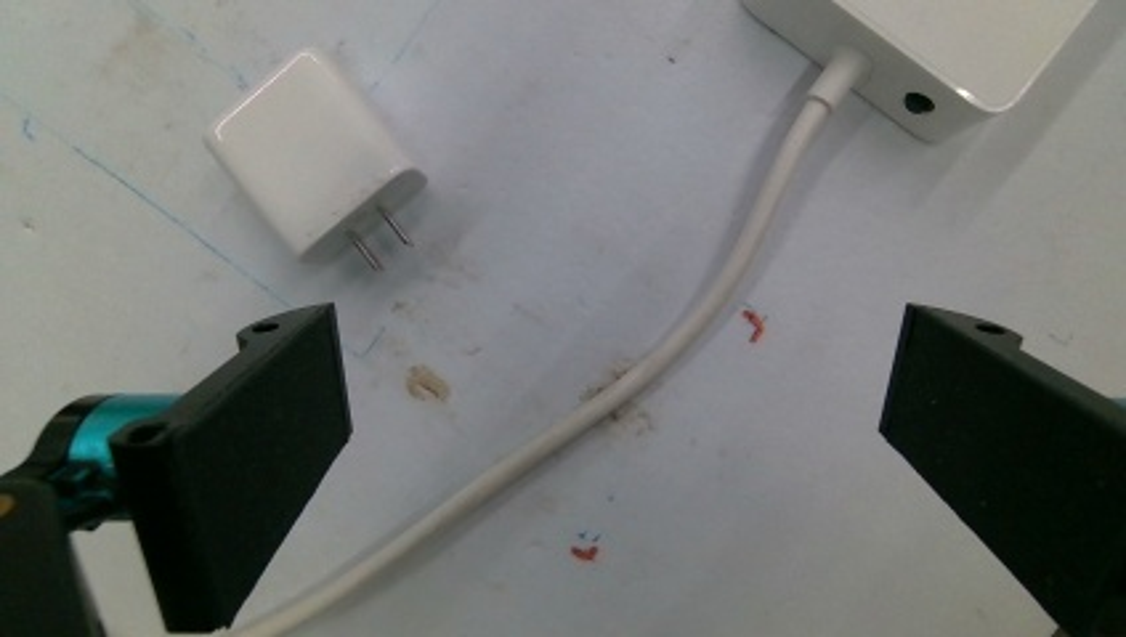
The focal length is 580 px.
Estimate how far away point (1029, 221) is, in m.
0.191
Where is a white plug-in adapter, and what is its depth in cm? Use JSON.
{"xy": [960, 54], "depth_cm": 16.2}
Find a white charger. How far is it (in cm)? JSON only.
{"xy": [304, 144], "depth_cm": 17.2}
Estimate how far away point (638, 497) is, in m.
0.197
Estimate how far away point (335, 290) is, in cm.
19.9
